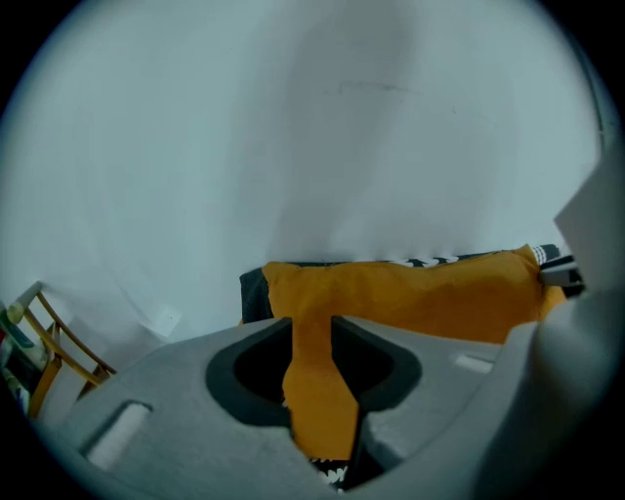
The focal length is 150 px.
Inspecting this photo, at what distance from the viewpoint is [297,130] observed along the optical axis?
17.1cm

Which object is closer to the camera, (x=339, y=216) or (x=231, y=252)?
(x=339, y=216)

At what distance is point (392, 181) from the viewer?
0.661ft

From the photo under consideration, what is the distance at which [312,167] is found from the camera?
19.7 cm

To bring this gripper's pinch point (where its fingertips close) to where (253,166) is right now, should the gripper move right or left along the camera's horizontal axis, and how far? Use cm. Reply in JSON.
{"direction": "left", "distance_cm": 9.6}

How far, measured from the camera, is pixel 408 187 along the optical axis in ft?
0.671

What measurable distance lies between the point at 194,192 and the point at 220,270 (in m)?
0.170

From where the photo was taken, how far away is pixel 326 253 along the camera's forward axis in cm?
26.7

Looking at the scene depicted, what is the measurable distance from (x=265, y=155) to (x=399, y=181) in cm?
20.8

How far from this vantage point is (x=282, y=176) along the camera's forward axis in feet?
0.668

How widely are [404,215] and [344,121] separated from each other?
0.176 metres

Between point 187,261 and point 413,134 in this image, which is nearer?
point 413,134

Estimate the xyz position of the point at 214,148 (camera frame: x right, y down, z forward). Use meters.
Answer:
(-0.151, -0.153, 0.178)

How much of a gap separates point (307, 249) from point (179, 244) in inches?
11.29

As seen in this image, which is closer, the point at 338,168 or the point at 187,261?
the point at 338,168

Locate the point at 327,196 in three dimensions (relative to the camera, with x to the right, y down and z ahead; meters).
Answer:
(0.023, -0.078, 0.218)

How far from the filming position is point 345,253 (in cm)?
26.6

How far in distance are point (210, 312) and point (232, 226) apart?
1.056 feet

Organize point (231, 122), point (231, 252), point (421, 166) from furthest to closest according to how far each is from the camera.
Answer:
point (231, 252) > point (421, 166) > point (231, 122)

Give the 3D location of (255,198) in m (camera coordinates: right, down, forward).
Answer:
(-0.091, -0.078, 0.220)

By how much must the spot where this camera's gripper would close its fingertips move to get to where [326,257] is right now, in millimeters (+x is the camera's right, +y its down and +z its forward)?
(18, -35, 161)

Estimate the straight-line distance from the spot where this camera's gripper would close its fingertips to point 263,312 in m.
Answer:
0.172

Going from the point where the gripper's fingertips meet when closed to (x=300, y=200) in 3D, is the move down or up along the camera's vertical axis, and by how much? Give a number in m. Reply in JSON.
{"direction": "up", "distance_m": 0.126}

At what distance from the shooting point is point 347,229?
0.243 meters

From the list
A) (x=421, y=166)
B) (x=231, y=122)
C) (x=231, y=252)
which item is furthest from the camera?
(x=231, y=252)

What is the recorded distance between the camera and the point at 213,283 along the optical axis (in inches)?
12.34

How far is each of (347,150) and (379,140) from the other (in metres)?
0.051
